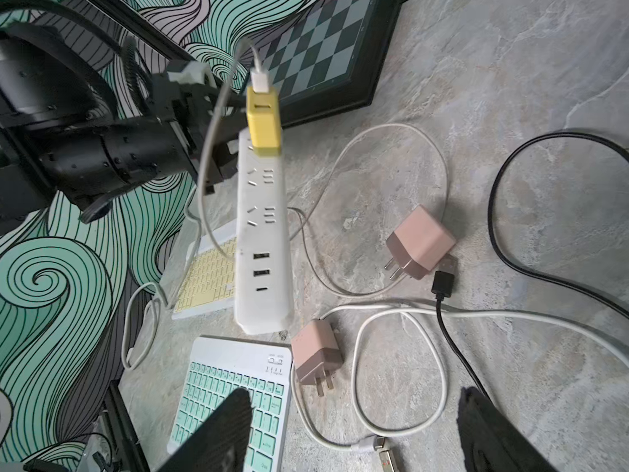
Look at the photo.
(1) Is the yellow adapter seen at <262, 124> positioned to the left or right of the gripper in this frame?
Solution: left
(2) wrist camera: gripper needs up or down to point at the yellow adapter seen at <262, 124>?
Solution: up
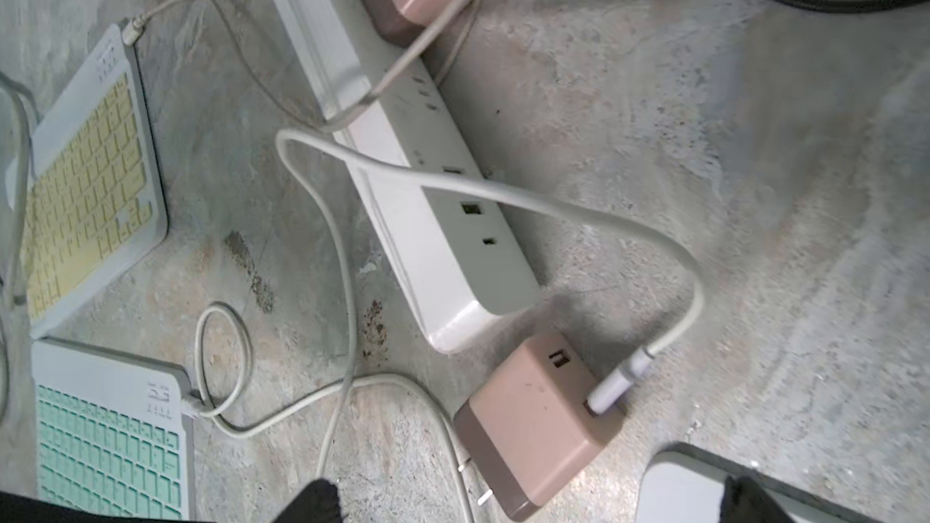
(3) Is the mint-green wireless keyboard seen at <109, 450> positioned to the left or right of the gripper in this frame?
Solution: left
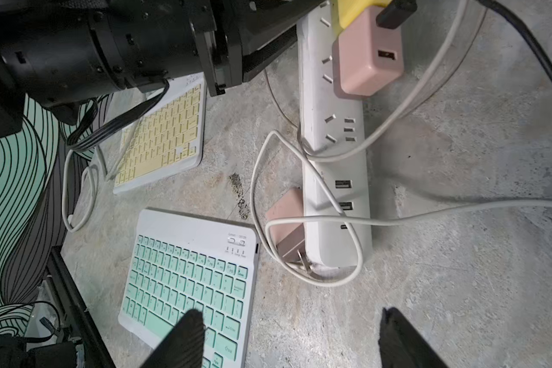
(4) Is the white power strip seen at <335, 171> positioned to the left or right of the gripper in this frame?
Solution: right
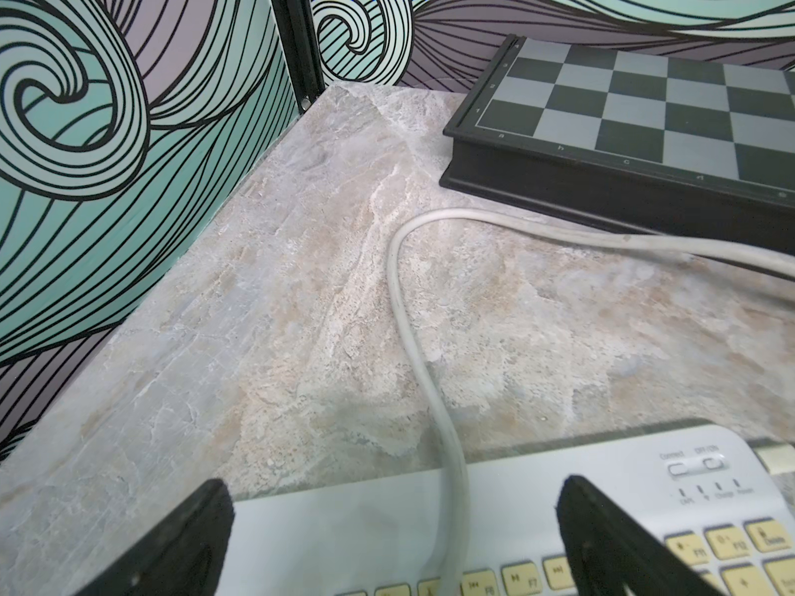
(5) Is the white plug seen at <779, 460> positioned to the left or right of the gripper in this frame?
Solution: right
